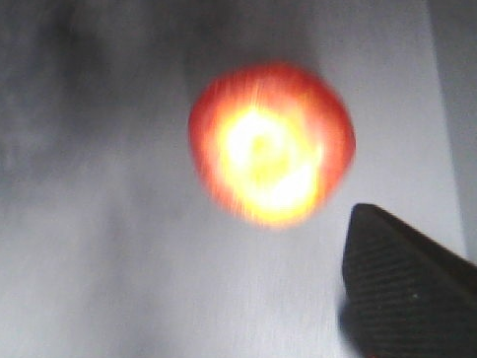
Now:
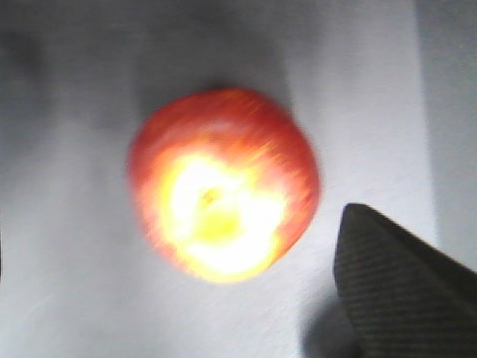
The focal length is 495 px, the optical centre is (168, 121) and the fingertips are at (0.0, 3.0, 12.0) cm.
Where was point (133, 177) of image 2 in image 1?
[195, 130]
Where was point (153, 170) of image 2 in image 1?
[212, 120]
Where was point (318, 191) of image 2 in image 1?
[352, 147]
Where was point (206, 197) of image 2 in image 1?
[258, 144]
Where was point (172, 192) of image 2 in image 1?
[229, 138]
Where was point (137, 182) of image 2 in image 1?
[197, 134]
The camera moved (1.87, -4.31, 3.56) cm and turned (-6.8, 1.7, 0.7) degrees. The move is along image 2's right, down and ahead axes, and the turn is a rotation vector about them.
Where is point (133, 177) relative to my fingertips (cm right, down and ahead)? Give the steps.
Match in image 1: (195, 130)
Lens distortion: small
With the camera's turn undone = (195, 130) rotated by (6.8, -1.7, -0.7) degrees = (180, 71)
Shift in y = 71 - 177 = -106 px
Pixels from centre = 71 - 121 = -50 px
Depth = (focal length × move down - pixels from centre × move ahead) / shift = (495 × (-4.31) - (-50) × 3.56) / (-106) = (-2133.45 - (-178)) / (-106) = -1955.45 / (-106) = 18.4 cm
Right of the camera = (x - centre x) × depth / focal length = (133 - 168) × 18.4 / 495 = -1.3 cm
Down from the camera = (y - centre y) × depth / focal length = (177 - 121) × 18.4 / 495 = 2.1 cm
Offset = (right, down, depth) - fingertips = (-1.3, 2.1, 18.4) - (0.0, 3.0, 12.0) = (-1.3, -0.9, 6.4) cm
Between the fingers? no
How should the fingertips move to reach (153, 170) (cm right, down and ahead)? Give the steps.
Match in image 1: (212, 120)
Lens distortion: small
With the camera's turn undone = (212, 120) rotated by (6.8, -1.7, -0.7) degrees = (197, 61)
Shift in y = 61 - 170 = -109 px
Pixels from centre = 61 - 121 = -60 px
Depth = (focal length × move down - pixels from centre × move ahead) / shift = (495 × (-4.31) - (-60) × 3.56) / (-109) = (-2133.45 - (-213.6)) / (-109) = -1919.85 / (-109) = 17.6 cm
Right of the camera = (x - centre x) × depth / focal length = (153 - 168) × 17.6 / 495 = -0.5 cm
Down from the camera = (y - centre y) × depth / focal length = (170 - 121) × 17.6 / 495 = 1.7 cm
Offset = (right, down, depth) - fingertips = (-0.5, 1.7, 17.6) - (0.0, 3.0, 12.0) = (-0.5, -1.3, 5.6) cm
Between the fingers? no
